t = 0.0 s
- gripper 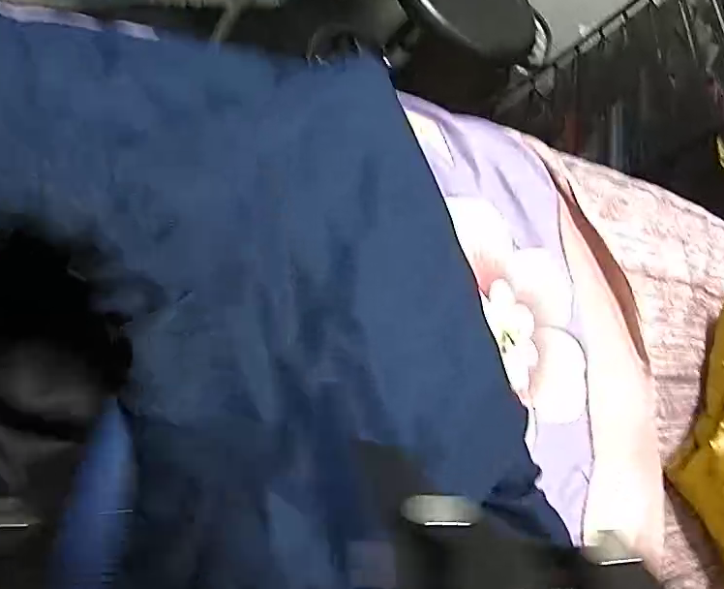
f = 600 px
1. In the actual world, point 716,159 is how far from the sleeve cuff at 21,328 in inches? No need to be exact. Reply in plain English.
~35 inches
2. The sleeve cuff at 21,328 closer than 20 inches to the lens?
Yes
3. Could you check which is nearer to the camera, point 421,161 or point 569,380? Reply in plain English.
That's point 421,161.
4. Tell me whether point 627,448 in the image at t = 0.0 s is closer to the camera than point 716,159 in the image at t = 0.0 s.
Yes
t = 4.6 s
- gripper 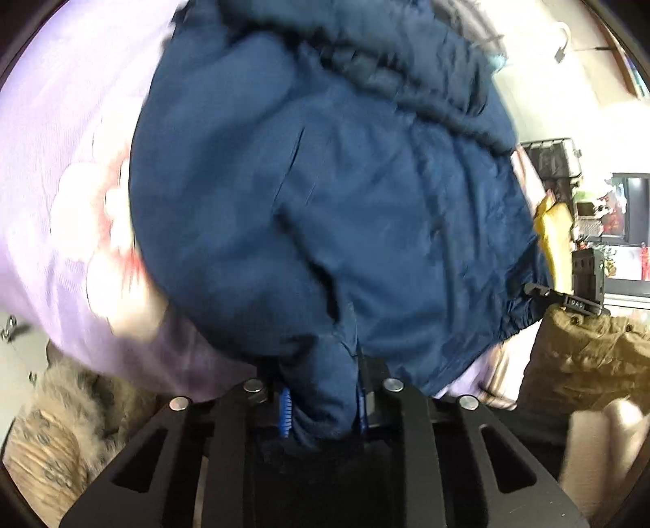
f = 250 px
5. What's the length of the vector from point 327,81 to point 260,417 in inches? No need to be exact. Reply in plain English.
9 inches or so.
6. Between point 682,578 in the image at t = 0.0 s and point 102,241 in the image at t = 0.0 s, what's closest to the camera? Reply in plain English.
Point 102,241 in the image at t = 0.0 s is nearer the lens.
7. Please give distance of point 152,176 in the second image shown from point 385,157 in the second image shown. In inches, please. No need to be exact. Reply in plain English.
approx 7 inches
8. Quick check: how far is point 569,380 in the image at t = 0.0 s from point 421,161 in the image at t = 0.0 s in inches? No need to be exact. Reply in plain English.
roughly 7 inches
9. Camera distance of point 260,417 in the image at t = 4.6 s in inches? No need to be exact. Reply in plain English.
I'd estimate 3 inches.
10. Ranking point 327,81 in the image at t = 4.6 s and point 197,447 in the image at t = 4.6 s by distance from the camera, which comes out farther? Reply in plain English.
That's point 327,81 in the image at t = 4.6 s.
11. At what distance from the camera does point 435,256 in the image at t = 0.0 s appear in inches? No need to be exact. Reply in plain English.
Roughly 11 inches from the viewpoint.
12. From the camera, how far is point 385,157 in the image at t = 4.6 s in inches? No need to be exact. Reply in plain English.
The camera is 8 inches from point 385,157 in the image at t = 4.6 s.
